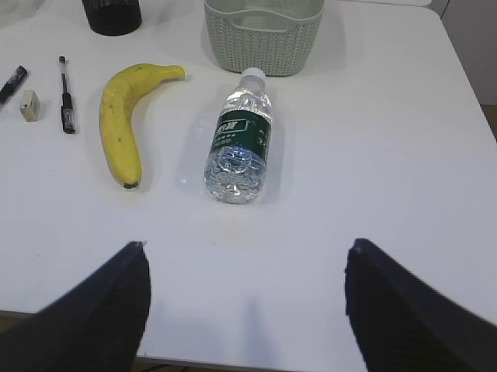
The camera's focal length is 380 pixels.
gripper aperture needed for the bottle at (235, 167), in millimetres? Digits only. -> 56
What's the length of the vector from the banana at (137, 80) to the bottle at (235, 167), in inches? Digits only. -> 7.7
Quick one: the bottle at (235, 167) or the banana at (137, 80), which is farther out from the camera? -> banana
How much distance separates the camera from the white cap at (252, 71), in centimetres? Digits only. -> 46.1
